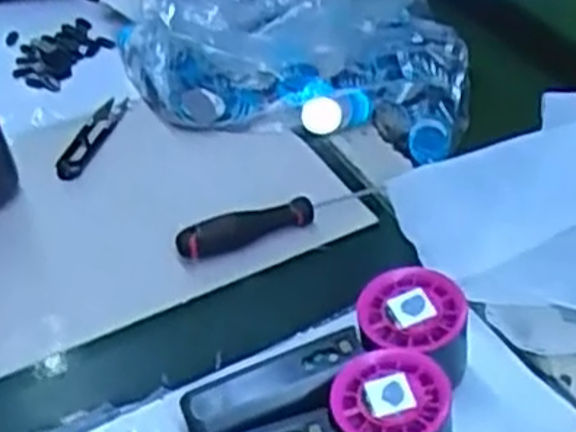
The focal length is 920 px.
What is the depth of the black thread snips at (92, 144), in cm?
69.2
